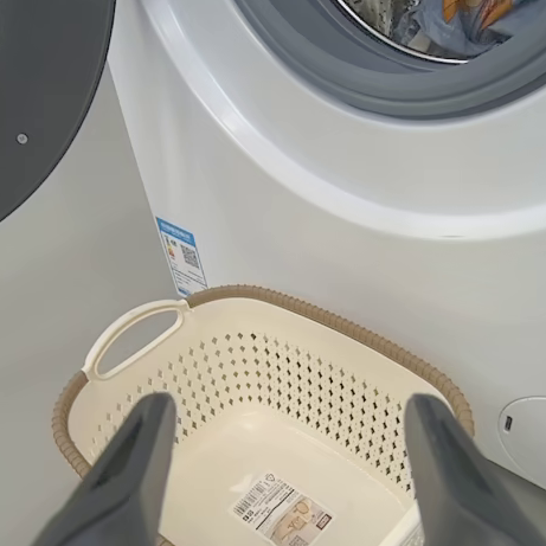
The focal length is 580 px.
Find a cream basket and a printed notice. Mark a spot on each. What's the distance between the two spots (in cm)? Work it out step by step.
Cream basket: pixel (289, 384), depth ≈ 54.5 cm
Printed notice: pixel (278, 511), depth ≈ 48.3 cm
Gap across the image ≈ 9.9 cm
Depth gap = 54.5 - 48.3 = 6.2 cm
Distance = sqrt(gap across the image^2 + depth gap^2) = sqrt(9.9^2 + 6.2^2) = 11.7 cm
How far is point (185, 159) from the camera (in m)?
0.53
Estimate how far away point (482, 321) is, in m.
0.40
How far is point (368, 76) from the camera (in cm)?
37.1
